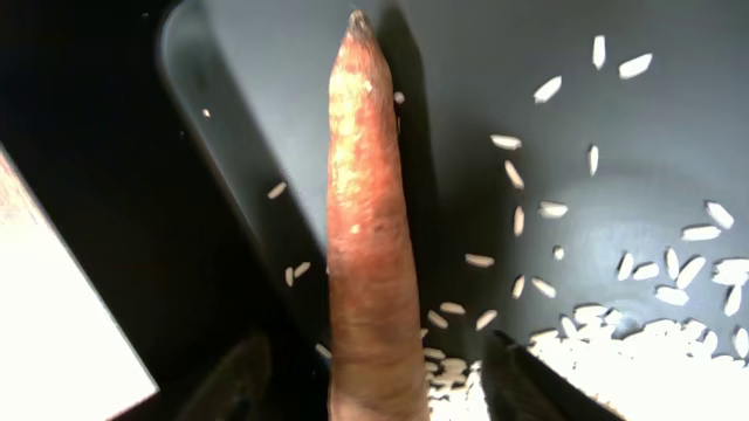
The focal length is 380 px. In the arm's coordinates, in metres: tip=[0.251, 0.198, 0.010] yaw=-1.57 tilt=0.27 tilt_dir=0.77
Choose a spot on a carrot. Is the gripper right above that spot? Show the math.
Carrot: pixel (378, 386)
Where the gripper would land: (371, 345)
Gap right in the picture ≈ 0.004 m
Gap up in the picture ≈ -0.004 m
Picture right, in the arm's axes = (cos(yaw), sin(yaw)) = (cos(-1.57), sin(-1.57)) = (0.001, -1.000)
Picture up, in the arm's axes = (-sin(yaw), cos(yaw)) = (1.000, 0.001)
Move = gap right * picture right + gap up * picture up = 0.004 * (0.001, -1.000) + (-0.004) * (1.000, 0.001) = (-0.004, -0.004) m
Goal = tip + move = (0.251, 0.198) + (-0.004, -0.004) = (0.247, 0.194) m
Length of the move = sqrt((-0.004)^2 + (-0.004)^2) = 0.006 m
Lined up (within 0.02 m)? 0.006 < 0.02, so yes
